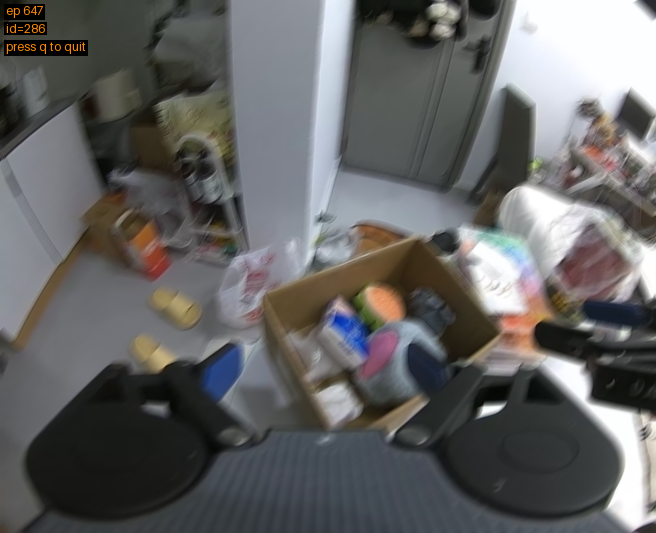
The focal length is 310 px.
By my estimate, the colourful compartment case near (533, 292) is 36.8cm from the camera.
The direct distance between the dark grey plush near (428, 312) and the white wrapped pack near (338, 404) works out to 15.3cm.
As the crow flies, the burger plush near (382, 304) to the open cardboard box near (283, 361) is 13.6cm.
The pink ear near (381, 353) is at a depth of 28.2cm.
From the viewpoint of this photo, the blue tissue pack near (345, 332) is 28.5cm away.
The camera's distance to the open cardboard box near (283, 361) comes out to 26.9cm.
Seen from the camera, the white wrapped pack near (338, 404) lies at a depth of 27.9cm.
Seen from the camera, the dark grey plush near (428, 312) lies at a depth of 34.7cm.
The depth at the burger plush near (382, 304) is 34.6cm.
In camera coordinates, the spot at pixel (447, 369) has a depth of 10.3cm.
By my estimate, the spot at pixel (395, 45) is 123.5cm from the camera.
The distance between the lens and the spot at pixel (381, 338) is 29.4cm.
